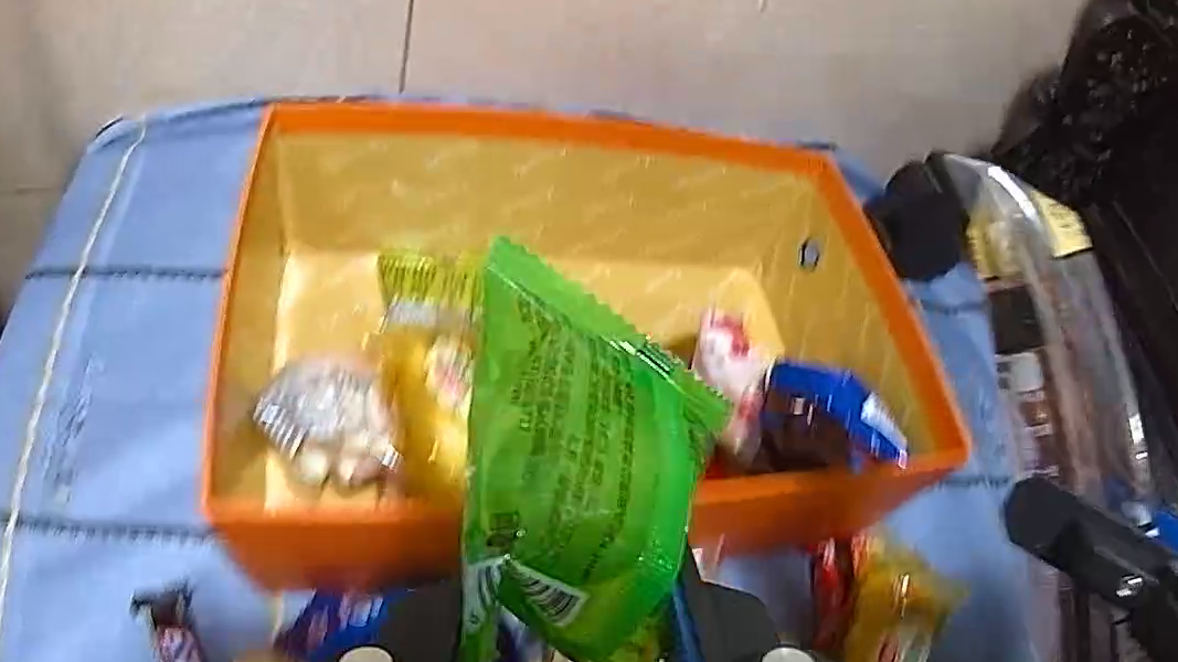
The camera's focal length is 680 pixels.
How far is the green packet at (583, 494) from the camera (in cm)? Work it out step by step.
Physical size ~ 5.8 cm
Endpoints: (563, 652), (609, 308)
Size in the image = sqrt((609 - 563)**2 + (652 - 308)**2) = 347 px
Distance from the camera = focal length * physical size / size in the image = 680 * 5.8 / 347 = 11.4 cm
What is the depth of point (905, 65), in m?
0.457
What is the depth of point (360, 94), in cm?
44.9
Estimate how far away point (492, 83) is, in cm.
45.8
